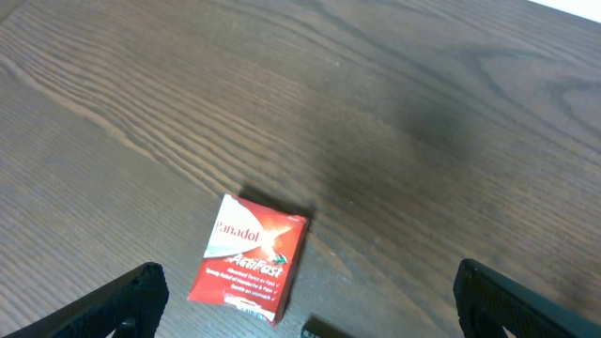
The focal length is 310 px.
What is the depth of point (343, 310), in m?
0.247
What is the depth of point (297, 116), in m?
0.306
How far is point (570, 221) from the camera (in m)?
0.256
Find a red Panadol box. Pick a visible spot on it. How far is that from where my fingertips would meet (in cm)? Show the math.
Where the fingertips would meet: at (299, 277), depth ≈ 9.5 cm
Red Panadol box: at (245, 276), depth ≈ 22.7 cm
Ahead = object depth − fingertip depth = 22.7 − 9.5 = 13.2 cm
Right of the fingertips ≈ -4.2 cm
Down from the fingertips ≈ 4.6 cm
Straight-line distance = √(ahead² + right² + down²) = √(13.2² + (-4.2)² + 4.6²) = 14.6 cm
